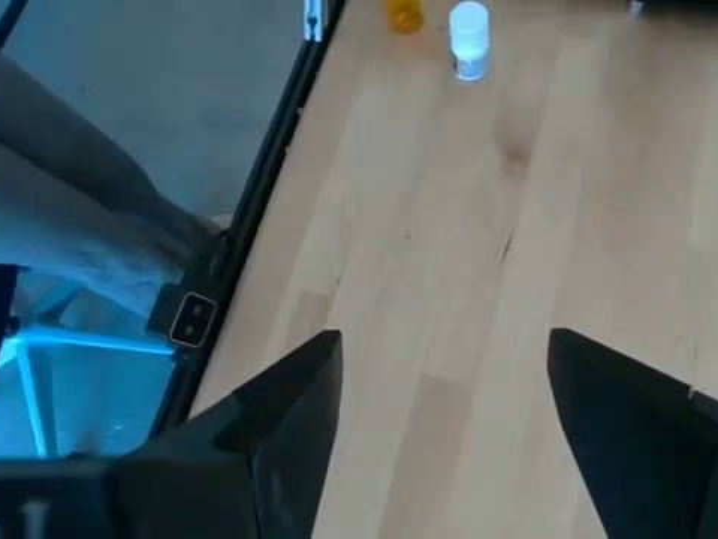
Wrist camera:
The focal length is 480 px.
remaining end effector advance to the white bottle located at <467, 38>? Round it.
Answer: Something like 15 inches.
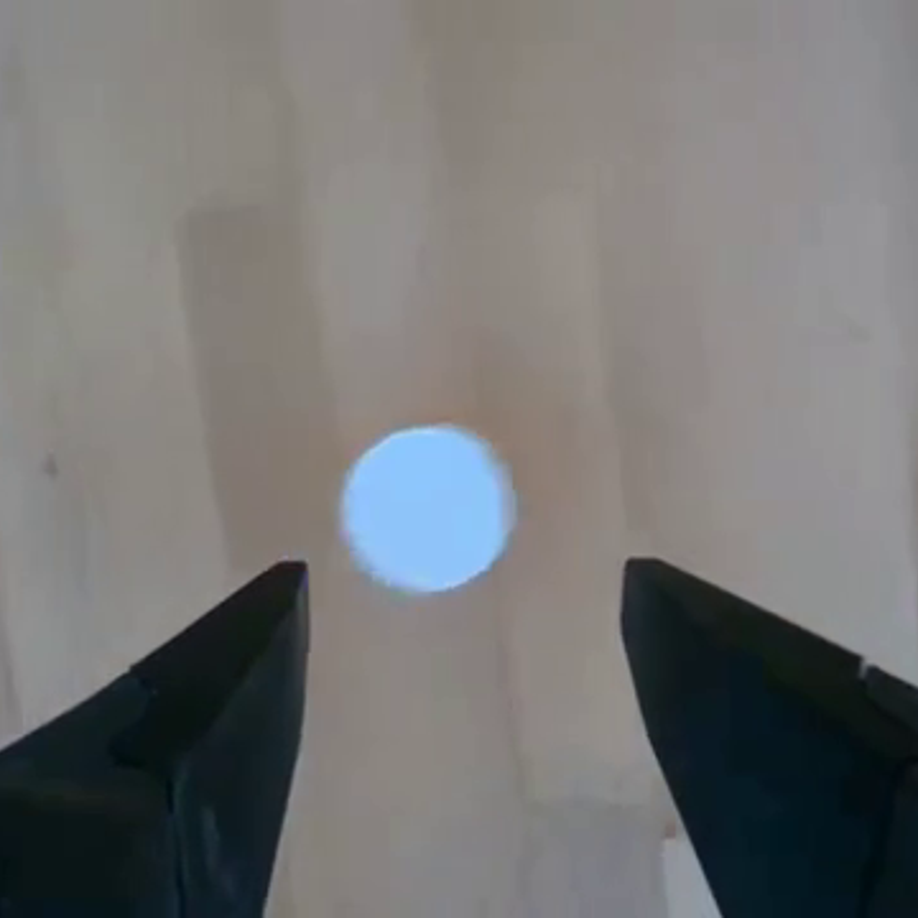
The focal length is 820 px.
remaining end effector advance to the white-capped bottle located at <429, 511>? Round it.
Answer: Something like 4 inches.
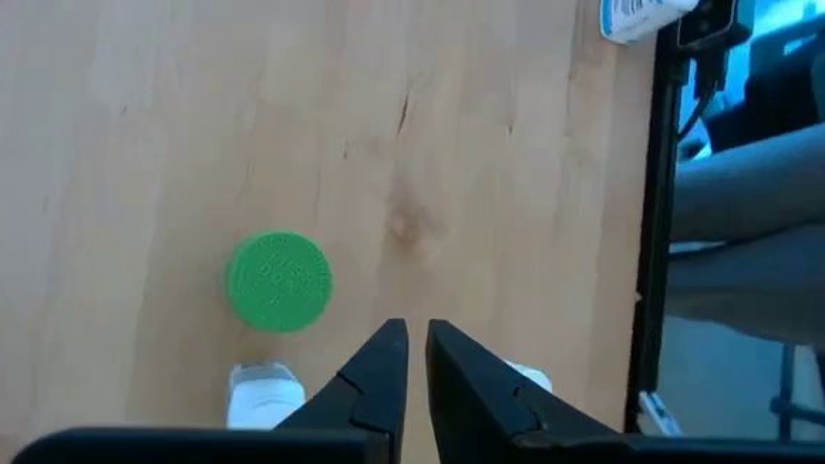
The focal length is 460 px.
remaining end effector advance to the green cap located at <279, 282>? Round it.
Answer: Something like 3 inches.
